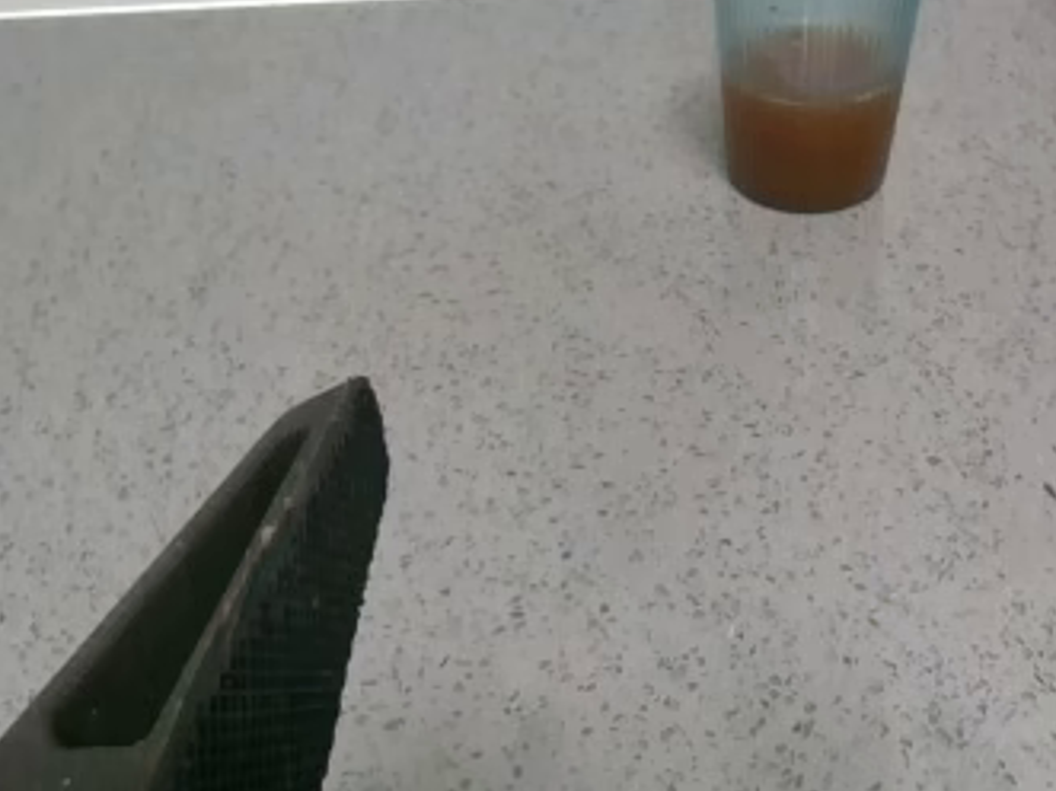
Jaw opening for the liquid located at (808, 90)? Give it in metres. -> Approx. 0.069 meters
